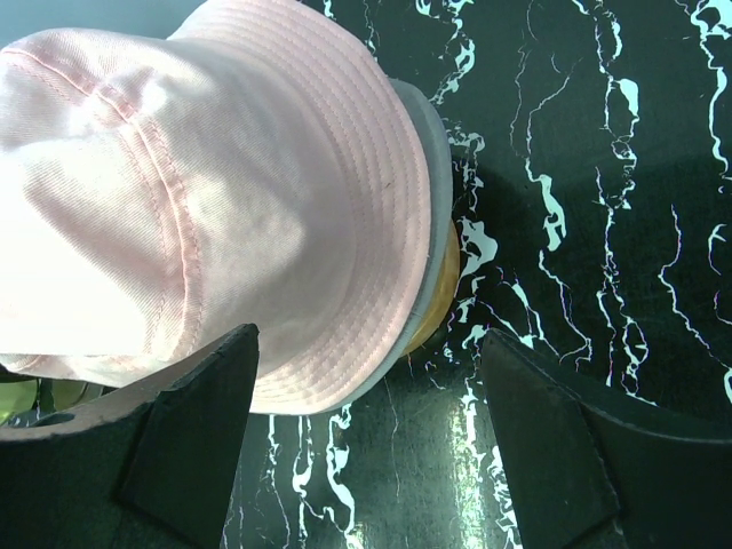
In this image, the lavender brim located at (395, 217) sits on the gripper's right.
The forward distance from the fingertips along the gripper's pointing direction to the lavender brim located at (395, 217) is 9.2 cm.
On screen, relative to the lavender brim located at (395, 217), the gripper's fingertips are lower.
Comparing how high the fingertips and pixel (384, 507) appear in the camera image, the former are higher.
